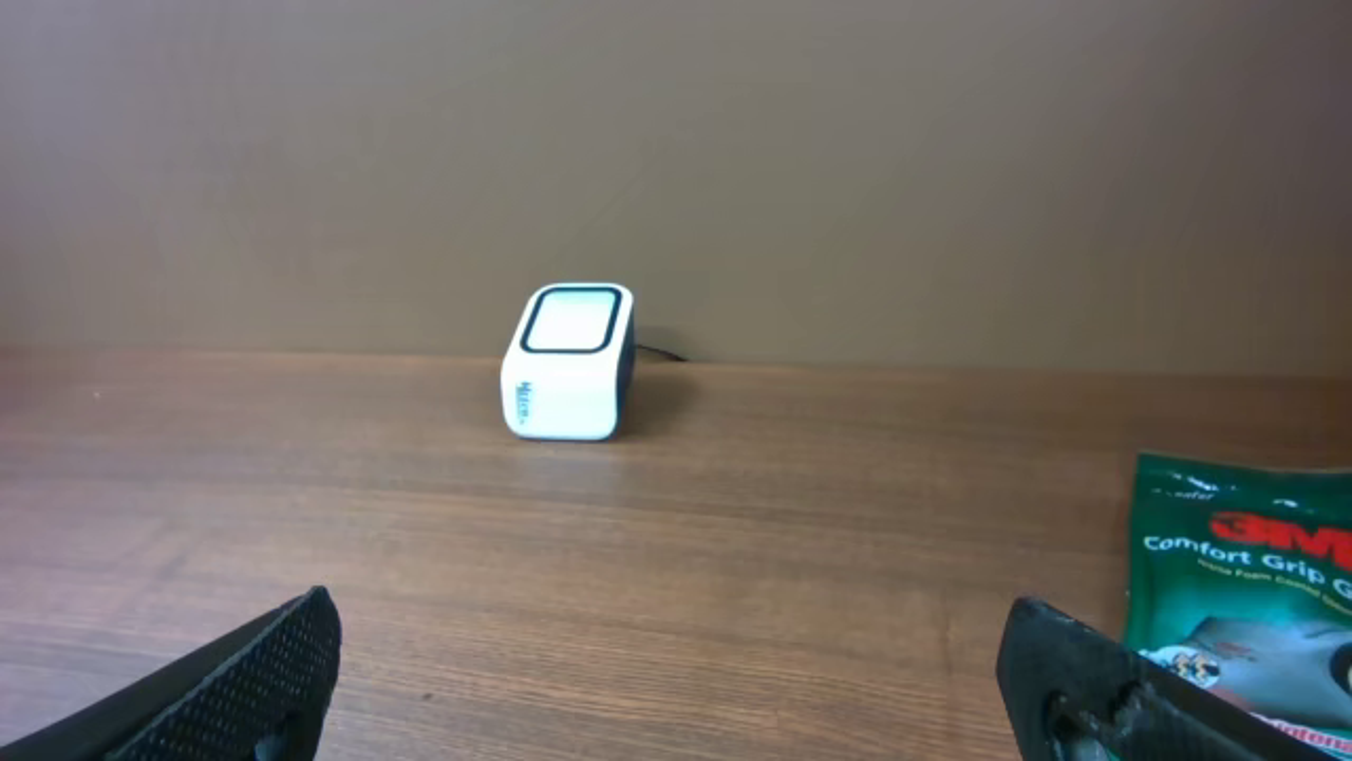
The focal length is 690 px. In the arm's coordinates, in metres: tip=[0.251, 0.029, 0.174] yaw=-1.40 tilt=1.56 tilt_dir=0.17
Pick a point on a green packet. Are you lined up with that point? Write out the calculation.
Green packet: pixel (1241, 529)
Spot straight below the gripper: below the picture
Error right in the picture ~ 0.300 m
Error up in the picture ~ 0.226 m
Picture right, in the arm's axes = (cos(yaw), sin(yaw)) = (cos(-1.40), sin(-1.40)) = (0.170, -0.985)
Picture up, in the arm's axes = (-sin(yaw), cos(yaw)) = (0.985, 0.170)
Move = error right * picture right + error up * picture up = 0.300 * (0.170, -0.985) + 0.226 * (0.985, 0.170) = (0.274, -0.257) m
New position = tip + move = (0.251, 0.029) + (0.274, -0.257) = (0.525, -0.228) m
Distance to move = sqrt(0.274**2 + (-0.257)**2) = 0.376 m
Lined up (within 0.02 m)? 0.376 >= 0.02, so no
